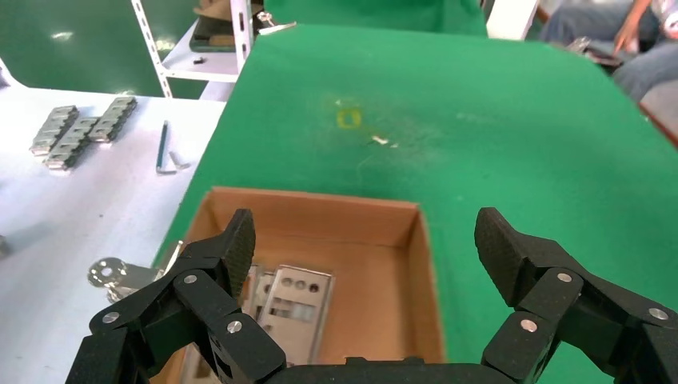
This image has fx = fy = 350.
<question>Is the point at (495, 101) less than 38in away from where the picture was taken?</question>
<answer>Yes</answer>
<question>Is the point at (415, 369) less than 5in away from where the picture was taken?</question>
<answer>Yes</answer>
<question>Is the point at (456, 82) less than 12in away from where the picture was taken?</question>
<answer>No</answer>
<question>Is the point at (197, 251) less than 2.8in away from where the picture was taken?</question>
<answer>No</answer>
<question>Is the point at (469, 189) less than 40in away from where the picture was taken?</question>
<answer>Yes</answer>
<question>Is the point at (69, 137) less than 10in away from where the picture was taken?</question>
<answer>No</answer>
